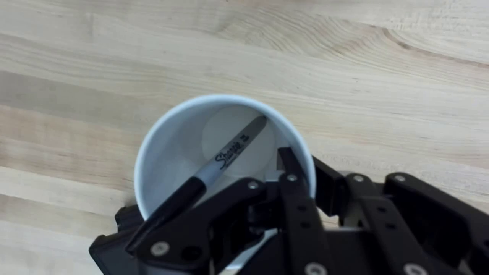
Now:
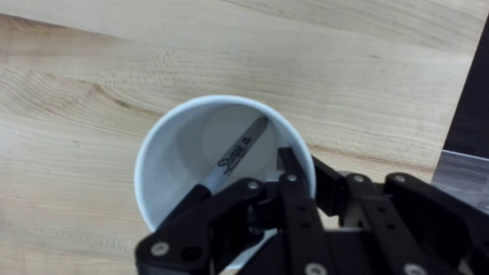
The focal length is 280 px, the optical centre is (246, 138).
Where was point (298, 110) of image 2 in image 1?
out of view
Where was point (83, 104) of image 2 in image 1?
[369, 46]
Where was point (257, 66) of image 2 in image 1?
out of view
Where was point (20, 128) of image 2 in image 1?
[310, 68]
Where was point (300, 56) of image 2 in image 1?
out of view
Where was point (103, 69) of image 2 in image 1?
[394, 15]
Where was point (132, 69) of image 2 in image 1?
[419, 15]
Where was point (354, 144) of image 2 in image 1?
out of view
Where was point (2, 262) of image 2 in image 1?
hidden
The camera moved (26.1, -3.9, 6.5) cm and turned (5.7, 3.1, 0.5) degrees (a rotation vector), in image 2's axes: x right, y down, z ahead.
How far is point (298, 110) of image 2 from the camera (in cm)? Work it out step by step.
In image 1: out of view, so can't triangulate
Depth ≈ 24.9 cm
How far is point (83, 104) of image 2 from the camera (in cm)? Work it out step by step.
In image 1: (369, 46)
Lens distortion: small
Corrected for the turn = (369, 46) rotated by (-5.7, -3.1, -0.5) degrees = (348, 77)
Disparity in x = 348 - 83 = 265 px
Pixels from centre = 348 - 246 = 102 px
Depth = (focal length × move right - pixels from centre × move ahead) / disparity = (280 × 26.1 - 102 × 6.5) / 265 = (7308 - 663) / 265 = 6645 / 265 = 25.1 cm
